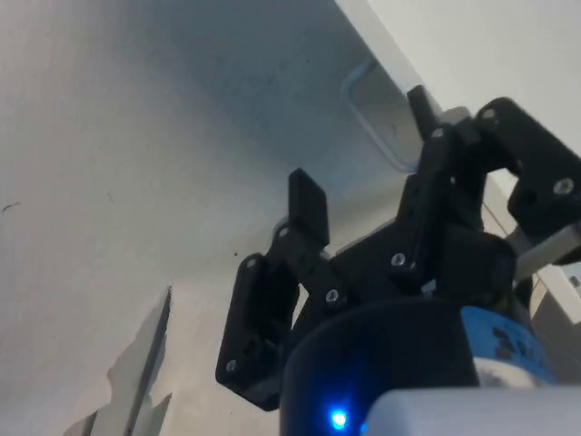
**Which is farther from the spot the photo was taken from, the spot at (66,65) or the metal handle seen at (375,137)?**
metal handle seen at (375,137)

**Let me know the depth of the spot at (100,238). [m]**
0.491

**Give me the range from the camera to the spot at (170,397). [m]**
0.552

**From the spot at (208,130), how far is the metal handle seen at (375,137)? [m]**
0.158

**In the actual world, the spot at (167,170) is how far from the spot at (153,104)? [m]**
0.058

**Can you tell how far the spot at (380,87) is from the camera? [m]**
0.512

